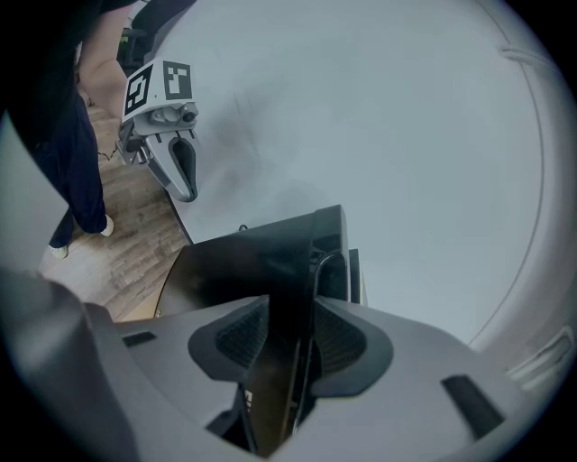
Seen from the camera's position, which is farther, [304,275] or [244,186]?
[244,186]

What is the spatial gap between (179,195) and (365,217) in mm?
468

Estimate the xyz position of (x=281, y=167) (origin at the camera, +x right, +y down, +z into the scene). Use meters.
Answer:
(-0.032, -0.218, 0.441)

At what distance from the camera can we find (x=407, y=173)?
301 millimetres

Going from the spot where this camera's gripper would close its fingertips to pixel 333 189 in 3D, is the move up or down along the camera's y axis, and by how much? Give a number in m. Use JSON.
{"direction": "up", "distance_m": 0.183}

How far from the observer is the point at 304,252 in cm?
11.8

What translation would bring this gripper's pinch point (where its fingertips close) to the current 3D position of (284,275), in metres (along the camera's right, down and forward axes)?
(0.001, -0.014, 0.007)

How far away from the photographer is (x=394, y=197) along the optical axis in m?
0.34

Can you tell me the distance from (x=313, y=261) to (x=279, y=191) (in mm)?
415

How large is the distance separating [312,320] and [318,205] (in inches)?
15.84

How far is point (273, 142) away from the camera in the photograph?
0.41 meters

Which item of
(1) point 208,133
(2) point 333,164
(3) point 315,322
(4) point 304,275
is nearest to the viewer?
(3) point 315,322

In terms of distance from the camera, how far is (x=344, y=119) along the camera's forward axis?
0.30 metres

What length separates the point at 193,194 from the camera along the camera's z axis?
168mm

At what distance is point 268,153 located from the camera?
43.6cm

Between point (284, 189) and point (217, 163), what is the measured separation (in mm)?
352

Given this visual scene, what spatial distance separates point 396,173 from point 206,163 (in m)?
0.77

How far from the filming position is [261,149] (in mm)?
436

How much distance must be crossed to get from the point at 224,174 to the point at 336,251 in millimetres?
613

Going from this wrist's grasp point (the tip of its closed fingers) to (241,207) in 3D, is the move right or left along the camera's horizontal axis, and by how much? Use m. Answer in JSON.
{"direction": "left", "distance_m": 0.219}

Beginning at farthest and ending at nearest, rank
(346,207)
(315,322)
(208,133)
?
(208,133)
(346,207)
(315,322)

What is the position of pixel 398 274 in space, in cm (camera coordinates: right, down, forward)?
(42.6, 17.3, 44.1)

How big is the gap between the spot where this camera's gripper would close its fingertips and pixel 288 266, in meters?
0.02

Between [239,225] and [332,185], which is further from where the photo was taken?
[239,225]

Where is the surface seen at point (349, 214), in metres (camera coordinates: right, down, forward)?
(0.192, -0.055, 0.425)

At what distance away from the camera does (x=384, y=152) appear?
1.001 feet
